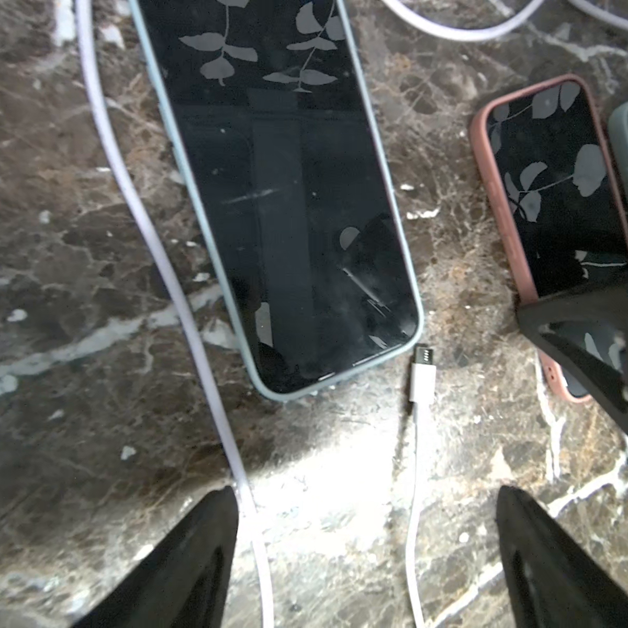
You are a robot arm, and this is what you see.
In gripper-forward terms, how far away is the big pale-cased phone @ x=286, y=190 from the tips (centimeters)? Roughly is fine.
8 centimeters

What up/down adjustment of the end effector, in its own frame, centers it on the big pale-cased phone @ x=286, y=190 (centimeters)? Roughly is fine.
6 centimeters up

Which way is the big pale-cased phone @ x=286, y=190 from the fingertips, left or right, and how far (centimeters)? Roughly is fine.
3 centimeters to the left

